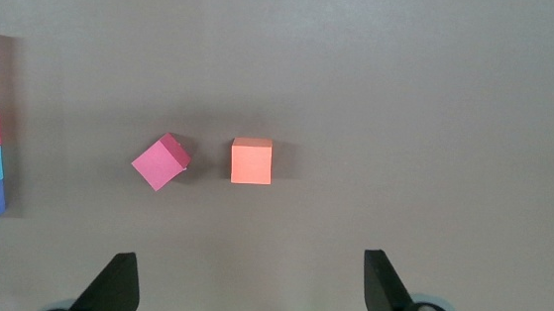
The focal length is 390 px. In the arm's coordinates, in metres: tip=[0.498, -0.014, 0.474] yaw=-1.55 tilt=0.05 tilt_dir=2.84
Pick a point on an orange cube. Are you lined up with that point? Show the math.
Orange cube: at (251, 161)
Where the gripper would land: (272, 107)
Gap right in the picture ~ -0.033 m
Gap up in the picture ~ -0.076 m
Picture right, in the arm's axes = (cos(yaw), sin(yaw)) = (cos(-1.55), sin(-1.55)) = (0.021, -1.000)
Picture up, in the arm's axes = (-sin(yaw), cos(yaw)) = (1.000, 0.021)
Move = gap right * picture right + gap up * picture up = -0.033 * (0.021, -1.000) + (-0.076) * (1.000, 0.021) = (-0.077, 0.031) m
Goal = tip + move = (0.498, -0.014) + (-0.077, 0.031) = (0.421, 0.017) m
Distance to move = sqrt((-0.077)**2 + 0.031**2) = 0.083 m
Lined up (within 0.02 m)? 0.083 >= 0.02, so no
